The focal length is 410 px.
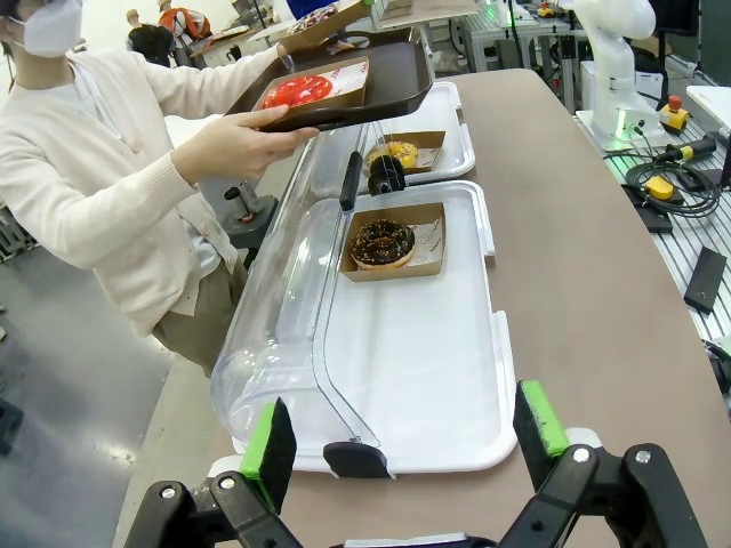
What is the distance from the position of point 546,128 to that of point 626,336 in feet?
1.675

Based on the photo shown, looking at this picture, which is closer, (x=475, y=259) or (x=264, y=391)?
(x=264, y=391)

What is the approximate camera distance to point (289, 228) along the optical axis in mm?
387

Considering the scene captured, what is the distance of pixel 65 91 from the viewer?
1.597ft

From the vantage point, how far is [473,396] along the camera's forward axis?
0.414m

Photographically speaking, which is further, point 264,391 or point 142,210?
point 142,210

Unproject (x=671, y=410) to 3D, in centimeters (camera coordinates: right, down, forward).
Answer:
(32.1, 13.6, 33.4)

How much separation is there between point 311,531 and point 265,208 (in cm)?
157.5

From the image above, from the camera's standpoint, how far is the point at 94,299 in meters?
2.397

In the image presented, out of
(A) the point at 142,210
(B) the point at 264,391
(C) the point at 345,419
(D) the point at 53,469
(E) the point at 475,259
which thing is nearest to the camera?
(B) the point at 264,391

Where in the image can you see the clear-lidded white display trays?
[435, 400]

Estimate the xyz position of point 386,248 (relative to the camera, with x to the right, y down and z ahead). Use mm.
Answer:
(31, -44, 570)

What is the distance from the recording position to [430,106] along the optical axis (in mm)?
911

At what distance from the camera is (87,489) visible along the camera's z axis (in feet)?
4.620

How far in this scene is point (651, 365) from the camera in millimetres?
375

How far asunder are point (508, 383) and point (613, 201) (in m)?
0.377

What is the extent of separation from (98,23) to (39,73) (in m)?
4.433

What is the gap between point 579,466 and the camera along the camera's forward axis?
87 mm
